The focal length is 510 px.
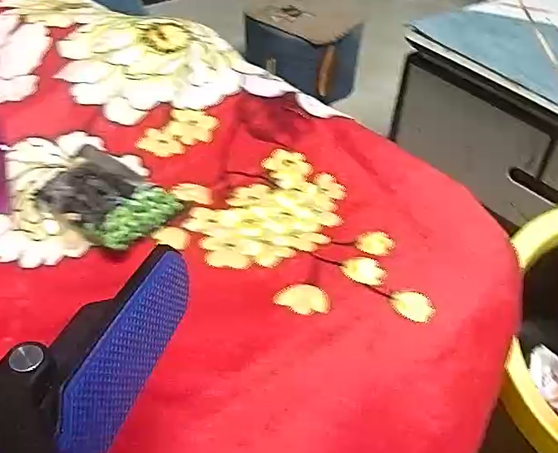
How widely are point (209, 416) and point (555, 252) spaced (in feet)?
1.046

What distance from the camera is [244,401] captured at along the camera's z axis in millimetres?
185

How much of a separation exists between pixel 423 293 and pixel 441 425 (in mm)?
63

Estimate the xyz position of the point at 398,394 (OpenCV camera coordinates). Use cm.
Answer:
(4.4, 6.9, 19.5)

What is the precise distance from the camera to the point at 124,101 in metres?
0.321

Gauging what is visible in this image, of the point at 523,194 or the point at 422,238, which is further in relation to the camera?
the point at 523,194

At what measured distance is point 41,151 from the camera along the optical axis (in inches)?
11.43

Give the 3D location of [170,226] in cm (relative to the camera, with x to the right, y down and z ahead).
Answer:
(-5.4, 0.1, 25.2)

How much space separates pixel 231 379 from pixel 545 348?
385mm

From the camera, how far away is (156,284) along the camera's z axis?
0.359 feet

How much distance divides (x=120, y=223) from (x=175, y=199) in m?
0.038

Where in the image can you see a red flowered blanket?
(267, 399)

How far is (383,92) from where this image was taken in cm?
147.5

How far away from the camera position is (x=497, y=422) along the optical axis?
1.009 feet

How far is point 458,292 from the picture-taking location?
232 millimetres

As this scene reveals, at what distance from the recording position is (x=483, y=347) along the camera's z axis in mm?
223

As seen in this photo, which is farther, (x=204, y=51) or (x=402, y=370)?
(x=204, y=51)

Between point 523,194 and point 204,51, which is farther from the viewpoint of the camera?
point 523,194
